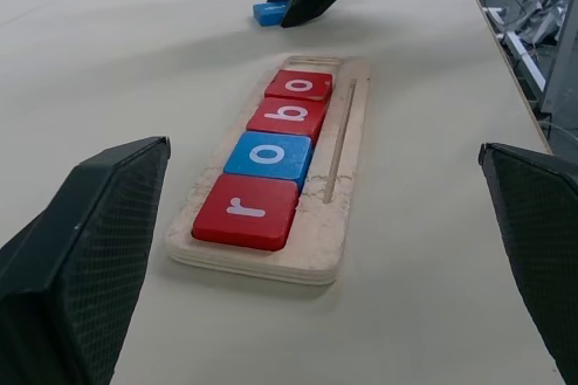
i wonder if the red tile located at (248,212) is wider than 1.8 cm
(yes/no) yes
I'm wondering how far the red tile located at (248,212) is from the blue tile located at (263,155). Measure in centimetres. Measured point to point, the blue tile located at (263,155) and the red tile located at (248,212) are 3.1 cm apart.
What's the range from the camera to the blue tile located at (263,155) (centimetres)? The blue tile located at (263,155) has a depth from the camera of 17.5 cm.
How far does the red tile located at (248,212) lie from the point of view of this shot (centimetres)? The red tile located at (248,212) is at a depth of 14.9 cm.
